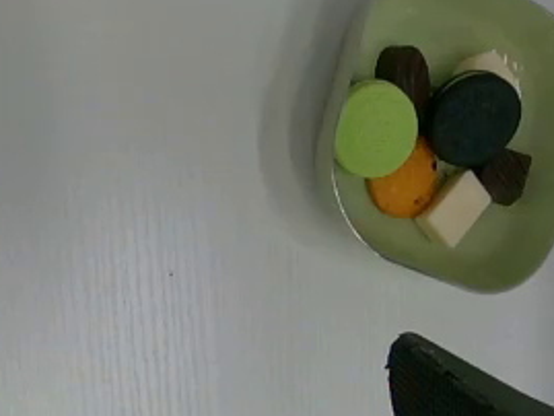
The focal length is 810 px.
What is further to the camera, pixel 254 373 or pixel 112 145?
pixel 254 373

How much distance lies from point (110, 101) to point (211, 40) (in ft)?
0.184

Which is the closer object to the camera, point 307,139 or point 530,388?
point 307,139

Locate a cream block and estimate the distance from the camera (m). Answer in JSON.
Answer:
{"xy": [458, 211], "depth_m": 0.413}

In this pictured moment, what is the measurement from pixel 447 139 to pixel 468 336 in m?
0.109

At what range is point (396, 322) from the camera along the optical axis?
1.358 ft

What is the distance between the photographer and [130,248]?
33.9 centimetres

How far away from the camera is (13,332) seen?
310mm

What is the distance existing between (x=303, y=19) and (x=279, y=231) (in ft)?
0.326

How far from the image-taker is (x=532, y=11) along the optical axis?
417 mm

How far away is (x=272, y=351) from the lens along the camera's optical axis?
0.376 metres

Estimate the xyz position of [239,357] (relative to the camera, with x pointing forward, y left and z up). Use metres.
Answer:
(0.366, 0.017, -0.068)

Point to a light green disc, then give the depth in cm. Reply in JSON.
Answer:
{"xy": [373, 128], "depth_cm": 38.4}

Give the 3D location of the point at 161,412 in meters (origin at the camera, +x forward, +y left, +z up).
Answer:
(0.345, 0.050, -0.090)

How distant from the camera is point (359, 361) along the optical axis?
40.1 cm

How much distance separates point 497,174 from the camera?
16.72 inches

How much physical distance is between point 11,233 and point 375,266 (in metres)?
0.182

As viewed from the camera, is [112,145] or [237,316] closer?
[112,145]

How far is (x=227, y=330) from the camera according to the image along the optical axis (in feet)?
1.191
